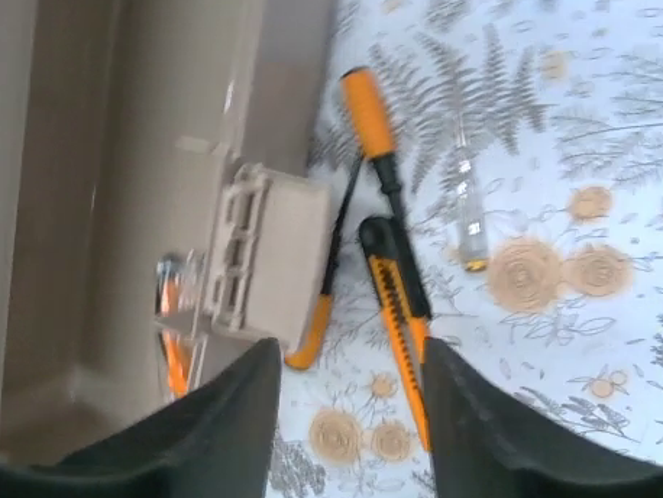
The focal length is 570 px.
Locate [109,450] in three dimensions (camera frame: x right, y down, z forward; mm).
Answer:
(-30, 27, 76)

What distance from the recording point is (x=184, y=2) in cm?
41.8

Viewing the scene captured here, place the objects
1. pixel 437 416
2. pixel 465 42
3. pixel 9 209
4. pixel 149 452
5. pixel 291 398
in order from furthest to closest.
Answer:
pixel 291 398 > pixel 465 42 > pixel 9 209 > pixel 437 416 > pixel 149 452

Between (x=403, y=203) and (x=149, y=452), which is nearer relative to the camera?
(x=149, y=452)

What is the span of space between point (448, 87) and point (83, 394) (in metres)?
0.386

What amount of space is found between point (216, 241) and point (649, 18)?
0.847ft

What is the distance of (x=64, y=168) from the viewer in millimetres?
441

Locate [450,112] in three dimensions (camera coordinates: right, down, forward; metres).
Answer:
(0.073, -0.083, 0.348)

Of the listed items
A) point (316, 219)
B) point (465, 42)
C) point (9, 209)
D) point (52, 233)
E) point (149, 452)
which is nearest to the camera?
point (149, 452)

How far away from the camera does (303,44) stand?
1.094 feet

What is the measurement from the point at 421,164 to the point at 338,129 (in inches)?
2.47

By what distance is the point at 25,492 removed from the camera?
0.137 feet

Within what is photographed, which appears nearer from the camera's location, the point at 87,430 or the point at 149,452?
the point at 149,452

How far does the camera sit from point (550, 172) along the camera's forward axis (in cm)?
32.5

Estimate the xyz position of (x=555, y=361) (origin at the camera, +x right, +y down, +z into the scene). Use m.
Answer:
(0.133, 0.067, 0.329)

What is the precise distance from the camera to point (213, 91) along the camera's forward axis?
0.411 meters

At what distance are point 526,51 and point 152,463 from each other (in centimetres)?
32.4

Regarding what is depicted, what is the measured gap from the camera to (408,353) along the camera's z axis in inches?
14.07

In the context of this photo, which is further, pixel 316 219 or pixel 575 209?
pixel 575 209

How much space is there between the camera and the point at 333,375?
392 mm

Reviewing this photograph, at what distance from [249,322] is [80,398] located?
10.38 inches

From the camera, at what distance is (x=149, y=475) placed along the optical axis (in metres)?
0.060
